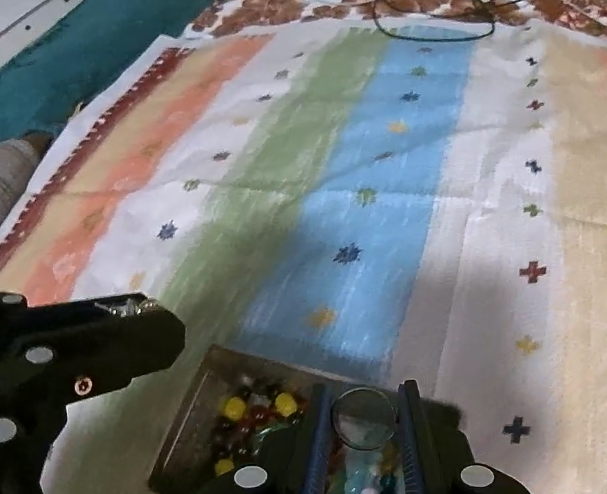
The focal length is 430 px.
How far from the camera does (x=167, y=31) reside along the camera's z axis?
814 millimetres

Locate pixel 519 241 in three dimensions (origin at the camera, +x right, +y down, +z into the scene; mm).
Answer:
(158, -7, 286)

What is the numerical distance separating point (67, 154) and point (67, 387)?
2.232ft

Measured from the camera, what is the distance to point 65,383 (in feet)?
0.265

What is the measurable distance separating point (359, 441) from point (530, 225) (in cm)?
24.7

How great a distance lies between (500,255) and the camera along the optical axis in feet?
0.931

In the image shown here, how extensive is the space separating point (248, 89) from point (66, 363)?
540 mm

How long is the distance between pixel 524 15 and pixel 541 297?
1.788ft

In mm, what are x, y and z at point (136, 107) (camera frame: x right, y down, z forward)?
(-287, -238, 654)

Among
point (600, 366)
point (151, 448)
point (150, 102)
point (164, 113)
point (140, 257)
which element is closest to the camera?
point (600, 366)

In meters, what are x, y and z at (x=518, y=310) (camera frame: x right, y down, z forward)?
(0.141, 0.040, 0.252)

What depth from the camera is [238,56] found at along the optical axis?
65.9 cm

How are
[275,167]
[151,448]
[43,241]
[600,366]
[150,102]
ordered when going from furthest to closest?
[150,102]
[43,241]
[275,167]
[151,448]
[600,366]

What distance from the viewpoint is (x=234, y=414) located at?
9.62 inches

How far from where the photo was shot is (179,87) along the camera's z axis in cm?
64.9

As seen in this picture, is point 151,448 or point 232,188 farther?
point 232,188

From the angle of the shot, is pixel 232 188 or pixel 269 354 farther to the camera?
pixel 232 188

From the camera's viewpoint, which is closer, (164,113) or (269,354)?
(269,354)

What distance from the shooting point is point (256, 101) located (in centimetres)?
53.1

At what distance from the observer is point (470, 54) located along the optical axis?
19.37 inches

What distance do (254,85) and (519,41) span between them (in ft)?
1.226

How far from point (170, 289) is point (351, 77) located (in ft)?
1.125

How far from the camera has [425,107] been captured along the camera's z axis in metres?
0.432
